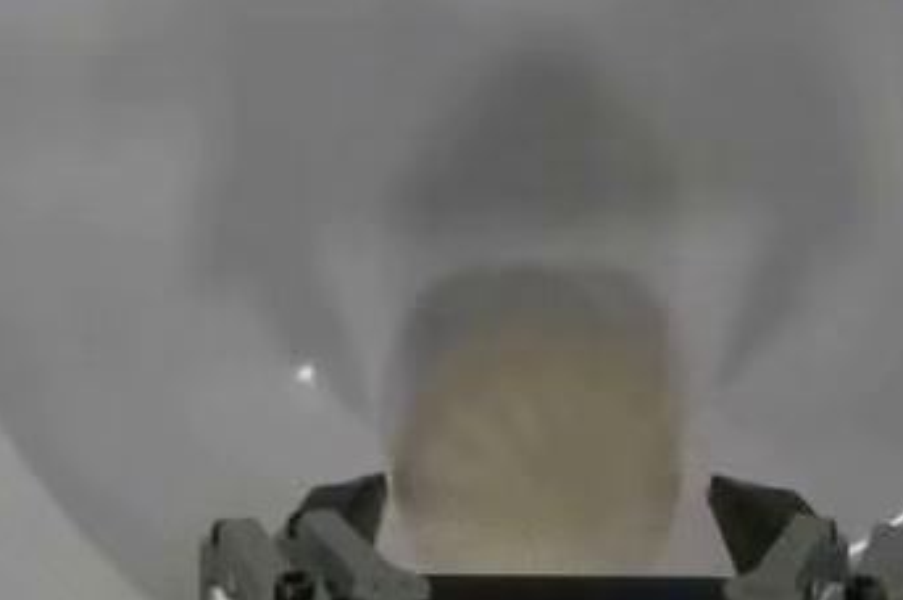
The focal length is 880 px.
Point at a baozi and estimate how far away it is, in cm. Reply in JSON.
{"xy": [535, 422], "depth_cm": 25.6}
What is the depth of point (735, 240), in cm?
25.9
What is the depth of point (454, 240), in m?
0.250
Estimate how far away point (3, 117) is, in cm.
23.0
